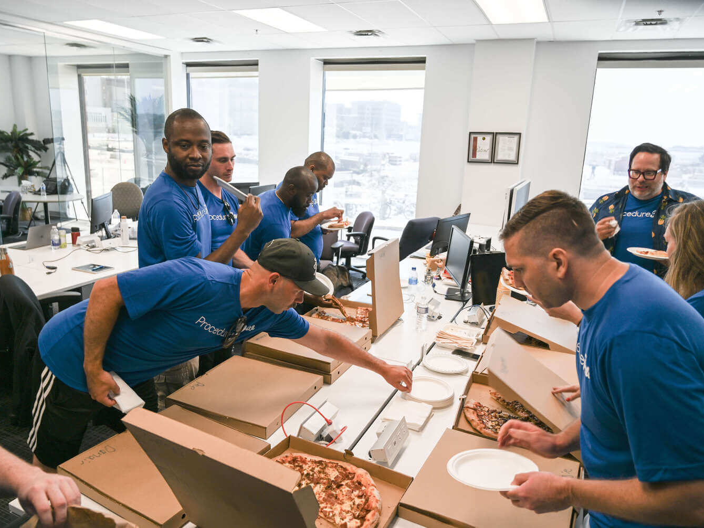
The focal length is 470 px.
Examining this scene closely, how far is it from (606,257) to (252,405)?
3.95 ft

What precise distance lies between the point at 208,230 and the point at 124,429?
3.48ft

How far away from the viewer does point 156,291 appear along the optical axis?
1.48 metres

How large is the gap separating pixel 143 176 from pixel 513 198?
595 cm

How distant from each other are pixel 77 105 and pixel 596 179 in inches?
269

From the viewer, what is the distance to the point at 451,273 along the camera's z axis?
340cm

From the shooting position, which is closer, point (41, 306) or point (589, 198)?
point (41, 306)

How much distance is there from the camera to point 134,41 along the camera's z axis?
6.55m

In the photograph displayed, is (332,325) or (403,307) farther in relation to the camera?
(403,307)

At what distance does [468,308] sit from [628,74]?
167 inches

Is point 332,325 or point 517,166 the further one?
point 517,166

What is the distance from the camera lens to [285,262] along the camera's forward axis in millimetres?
1506

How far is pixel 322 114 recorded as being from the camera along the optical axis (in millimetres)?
7219

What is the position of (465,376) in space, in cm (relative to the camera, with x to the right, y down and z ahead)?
(49, 49, 207)

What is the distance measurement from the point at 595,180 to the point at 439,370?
487cm

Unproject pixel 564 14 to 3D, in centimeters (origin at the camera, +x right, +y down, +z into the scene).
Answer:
(190, -223, 427)

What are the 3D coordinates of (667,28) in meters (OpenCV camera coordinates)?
(3.04, -2.27, 4.64)

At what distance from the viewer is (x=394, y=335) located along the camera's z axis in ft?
8.28

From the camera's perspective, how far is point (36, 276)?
3.47m

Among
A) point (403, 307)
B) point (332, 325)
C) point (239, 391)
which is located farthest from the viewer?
point (403, 307)

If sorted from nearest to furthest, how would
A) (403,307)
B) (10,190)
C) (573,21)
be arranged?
(403,307)
(573,21)
(10,190)

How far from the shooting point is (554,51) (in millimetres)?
5516

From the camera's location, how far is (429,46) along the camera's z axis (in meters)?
6.08
